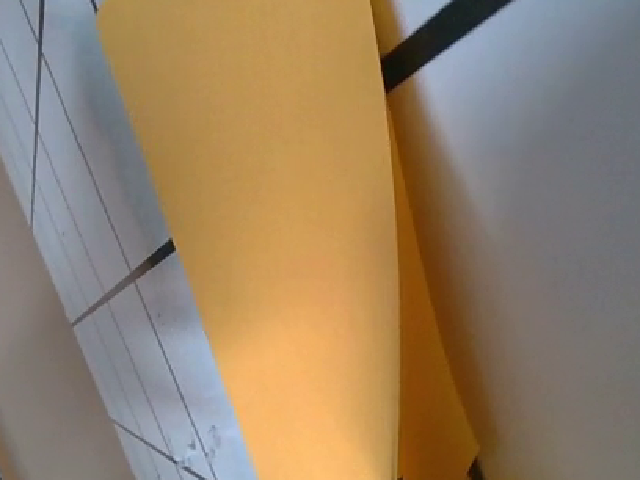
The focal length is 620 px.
The depth at the paper at (x=276, y=203) is 11.4 cm.
Looking through the camera, the point at (x=258, y=471) is about 17.1 cm away.
Depth-wise, of the point at (x=10, y=308) and the point at (x=557, y=416), the nearer is the point at (x=557, y=416).
